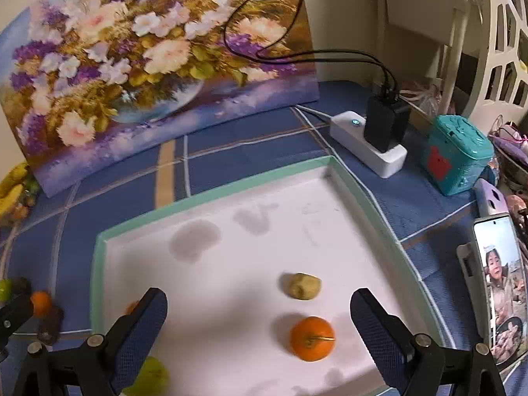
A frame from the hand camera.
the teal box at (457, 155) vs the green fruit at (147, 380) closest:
The green fruit.
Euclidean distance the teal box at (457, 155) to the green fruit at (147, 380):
38 cm.
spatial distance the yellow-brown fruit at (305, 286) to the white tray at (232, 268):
8 cm.
